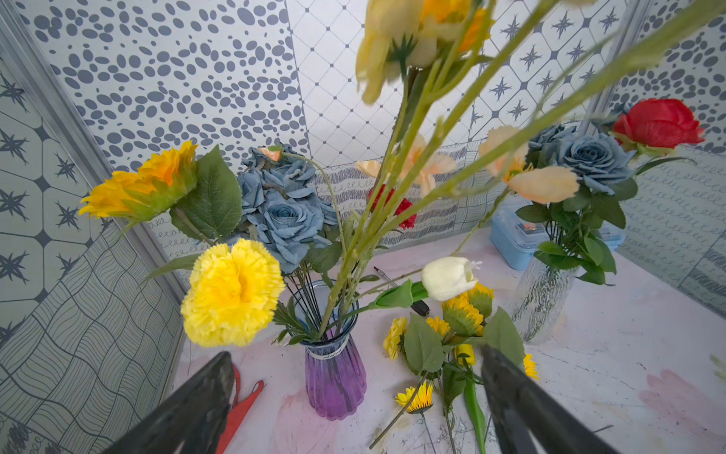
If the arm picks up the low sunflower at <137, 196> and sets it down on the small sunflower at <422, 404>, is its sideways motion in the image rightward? Yes.
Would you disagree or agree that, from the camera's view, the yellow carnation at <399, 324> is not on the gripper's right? Disagree.
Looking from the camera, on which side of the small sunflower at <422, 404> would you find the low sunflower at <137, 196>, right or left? Left.
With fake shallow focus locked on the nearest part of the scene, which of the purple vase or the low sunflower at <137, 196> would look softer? The purple vase.
